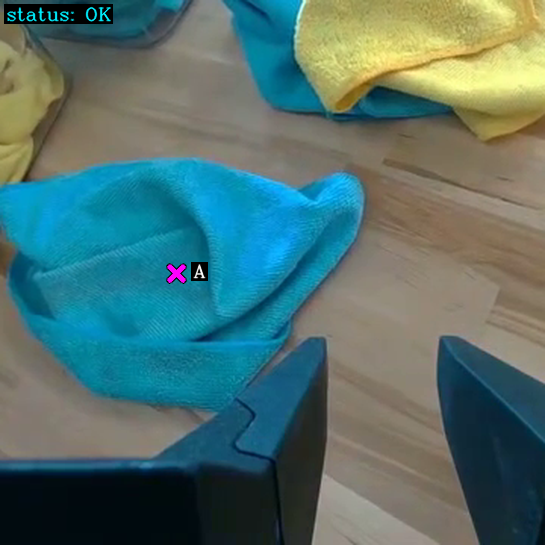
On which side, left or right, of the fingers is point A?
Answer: left
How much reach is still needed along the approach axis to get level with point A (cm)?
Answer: 18.2
